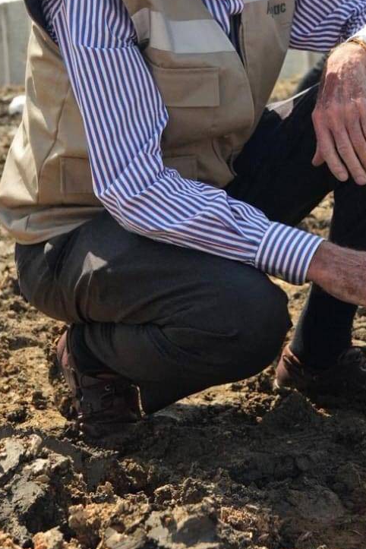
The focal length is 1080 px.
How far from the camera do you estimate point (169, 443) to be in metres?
2.64

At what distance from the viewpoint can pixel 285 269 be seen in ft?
7.57

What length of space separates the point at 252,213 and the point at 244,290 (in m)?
0.18

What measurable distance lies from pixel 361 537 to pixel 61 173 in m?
1.14

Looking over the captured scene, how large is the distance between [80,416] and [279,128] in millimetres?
960

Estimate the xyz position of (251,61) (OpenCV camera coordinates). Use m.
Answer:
(0.18, -0.56, 2.82)

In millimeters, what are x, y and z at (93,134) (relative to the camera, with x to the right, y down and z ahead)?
(-201, -317, 2439)

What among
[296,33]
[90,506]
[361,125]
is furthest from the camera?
[296,33]

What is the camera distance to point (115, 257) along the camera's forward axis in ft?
8.35

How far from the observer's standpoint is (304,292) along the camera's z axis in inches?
163

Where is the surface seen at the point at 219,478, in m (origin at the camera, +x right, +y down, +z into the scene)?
(0.08, 0.42, 2.27)

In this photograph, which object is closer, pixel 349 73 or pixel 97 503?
pixel 97 503

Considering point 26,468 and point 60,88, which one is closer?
point 26,468

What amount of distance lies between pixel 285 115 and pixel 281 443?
96cm

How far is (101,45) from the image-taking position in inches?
96.6

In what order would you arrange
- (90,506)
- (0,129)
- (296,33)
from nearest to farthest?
(90,506), (296,33), (0,129)

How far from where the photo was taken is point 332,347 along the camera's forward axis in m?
3.00

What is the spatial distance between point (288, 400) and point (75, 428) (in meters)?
0.57

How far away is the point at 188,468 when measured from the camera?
8.08 ft

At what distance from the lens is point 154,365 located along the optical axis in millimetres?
2615

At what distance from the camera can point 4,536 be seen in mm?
1965

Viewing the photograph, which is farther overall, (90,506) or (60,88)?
(60,88)

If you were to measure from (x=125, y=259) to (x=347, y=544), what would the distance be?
83 cm
